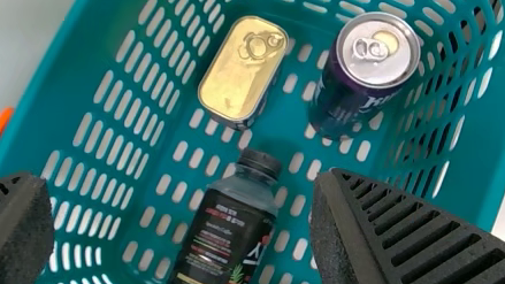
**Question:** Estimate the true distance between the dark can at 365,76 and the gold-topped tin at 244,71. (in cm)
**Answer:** Roughly 14 centimeters.

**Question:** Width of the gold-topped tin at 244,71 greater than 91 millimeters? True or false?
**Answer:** false

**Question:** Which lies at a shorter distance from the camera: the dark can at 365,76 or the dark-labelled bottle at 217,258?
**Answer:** That's the dark can.

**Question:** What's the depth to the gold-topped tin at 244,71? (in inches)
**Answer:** That's 16 inches.

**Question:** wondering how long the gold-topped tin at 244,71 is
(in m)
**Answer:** Somewhere around 0.10 meters.

